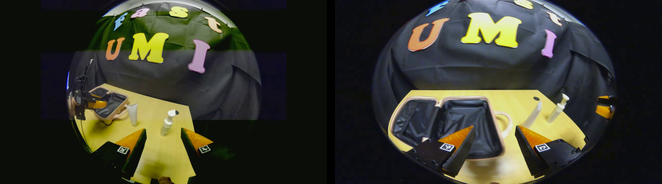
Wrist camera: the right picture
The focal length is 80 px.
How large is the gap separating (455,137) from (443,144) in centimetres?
3.2

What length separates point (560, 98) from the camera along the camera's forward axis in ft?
2.325

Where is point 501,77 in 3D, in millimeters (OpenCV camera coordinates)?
(18, -106, 535)

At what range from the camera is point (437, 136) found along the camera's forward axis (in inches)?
6.94

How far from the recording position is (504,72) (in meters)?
0.517

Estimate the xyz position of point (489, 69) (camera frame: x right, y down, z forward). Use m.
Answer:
(-0.058, -0.156, 0.477)

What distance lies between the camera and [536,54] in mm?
493

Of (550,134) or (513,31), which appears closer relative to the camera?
(550,134)

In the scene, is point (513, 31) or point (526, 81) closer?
point (513, 31)

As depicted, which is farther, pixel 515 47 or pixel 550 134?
pixel 515 47

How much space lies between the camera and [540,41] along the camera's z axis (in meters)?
0.439

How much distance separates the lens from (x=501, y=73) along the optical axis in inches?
20.27

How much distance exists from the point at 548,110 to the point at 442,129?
0.592 metres

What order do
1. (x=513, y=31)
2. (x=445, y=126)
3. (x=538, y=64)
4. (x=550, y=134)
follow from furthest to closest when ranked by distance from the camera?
(x=538, y=64), (x=513, y=31), (x=550, y=134), (x=445, y=126)

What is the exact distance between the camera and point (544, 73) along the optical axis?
60.6cm

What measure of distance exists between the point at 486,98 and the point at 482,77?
194 mm

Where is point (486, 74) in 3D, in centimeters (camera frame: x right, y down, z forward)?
(-7.4, -12.5, 49.3)

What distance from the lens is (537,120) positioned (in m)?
0.369

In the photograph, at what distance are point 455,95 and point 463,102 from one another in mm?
157

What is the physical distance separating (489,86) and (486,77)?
0.241 ft

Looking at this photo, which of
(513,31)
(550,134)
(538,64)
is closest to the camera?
(550,134)

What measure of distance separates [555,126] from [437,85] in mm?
779

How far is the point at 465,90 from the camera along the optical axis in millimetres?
517
